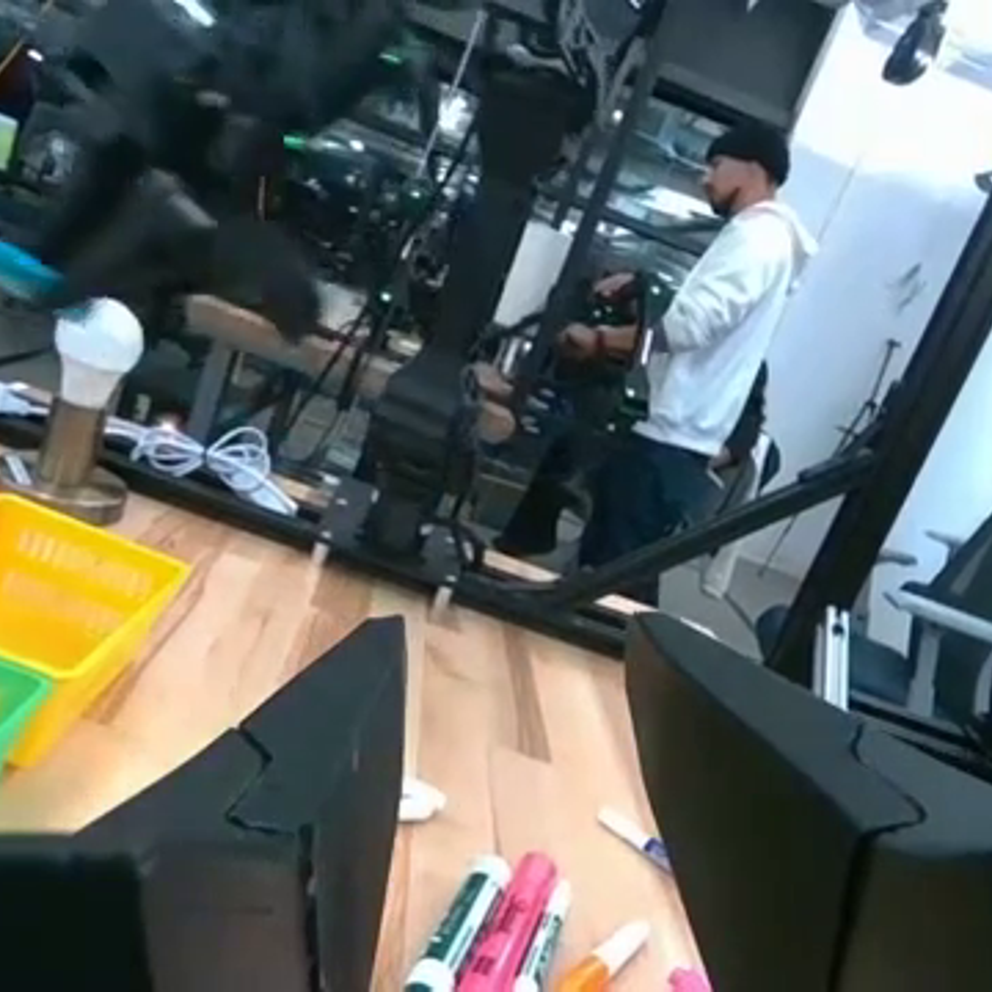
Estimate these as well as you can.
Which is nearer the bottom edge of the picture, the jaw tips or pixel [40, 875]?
pixel [40, 875]
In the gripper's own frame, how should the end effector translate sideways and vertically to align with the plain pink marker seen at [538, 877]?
right 3.1 centimeters, then down 24.1 centimeters
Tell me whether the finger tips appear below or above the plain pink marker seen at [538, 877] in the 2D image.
above
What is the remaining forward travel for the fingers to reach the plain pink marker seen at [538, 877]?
22.5 centimeters
